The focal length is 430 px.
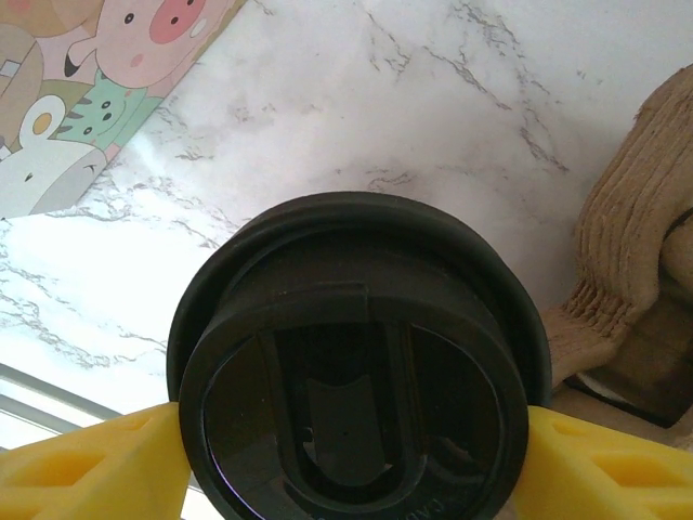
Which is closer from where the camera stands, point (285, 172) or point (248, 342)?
point (248, 342)

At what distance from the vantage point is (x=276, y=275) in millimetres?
85

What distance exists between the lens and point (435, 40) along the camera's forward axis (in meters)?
0.185

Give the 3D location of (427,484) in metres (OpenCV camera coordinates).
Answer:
(0.017, 0.046, 0.088)

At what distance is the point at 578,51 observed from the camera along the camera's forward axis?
0.186 meters

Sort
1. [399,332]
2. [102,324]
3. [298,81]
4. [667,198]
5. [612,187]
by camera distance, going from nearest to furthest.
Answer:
[399,332]
[667,198]
[612,187]
[298,81]
[102,324]

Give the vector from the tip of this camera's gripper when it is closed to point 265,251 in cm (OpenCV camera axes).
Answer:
(-1.8, -3.8, 0.2)

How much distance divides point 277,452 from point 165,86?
0.522 ft

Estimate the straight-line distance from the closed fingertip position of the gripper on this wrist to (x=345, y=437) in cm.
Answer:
0.8

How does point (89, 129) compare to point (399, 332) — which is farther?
point (89, 129)

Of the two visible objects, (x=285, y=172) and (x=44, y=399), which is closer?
(x=285, y=172)

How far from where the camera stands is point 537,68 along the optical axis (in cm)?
18.7

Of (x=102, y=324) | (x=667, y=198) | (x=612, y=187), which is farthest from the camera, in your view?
(x=102, y=324)

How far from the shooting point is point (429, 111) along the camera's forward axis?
0.191 meters

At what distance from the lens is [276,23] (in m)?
0.183

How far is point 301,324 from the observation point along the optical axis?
0.077 meters

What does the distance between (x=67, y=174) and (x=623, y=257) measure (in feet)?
0.682

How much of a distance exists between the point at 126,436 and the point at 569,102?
20.7 centimetres

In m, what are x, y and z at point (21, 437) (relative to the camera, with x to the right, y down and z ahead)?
(-0.171, 0.091, 0.222)

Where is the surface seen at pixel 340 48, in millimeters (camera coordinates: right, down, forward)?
(-3, -94, 185)

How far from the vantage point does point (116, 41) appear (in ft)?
0.452

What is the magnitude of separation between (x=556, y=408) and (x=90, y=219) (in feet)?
0.692

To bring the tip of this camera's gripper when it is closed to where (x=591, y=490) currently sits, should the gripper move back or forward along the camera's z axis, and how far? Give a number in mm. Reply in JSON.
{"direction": "back", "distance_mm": 31}

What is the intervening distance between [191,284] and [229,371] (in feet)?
0.083

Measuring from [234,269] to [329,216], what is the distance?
0.082 ft

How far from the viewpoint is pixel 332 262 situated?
0.275 ft

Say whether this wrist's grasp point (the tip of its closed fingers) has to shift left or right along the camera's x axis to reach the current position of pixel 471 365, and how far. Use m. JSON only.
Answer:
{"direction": "right", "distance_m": 0.023}
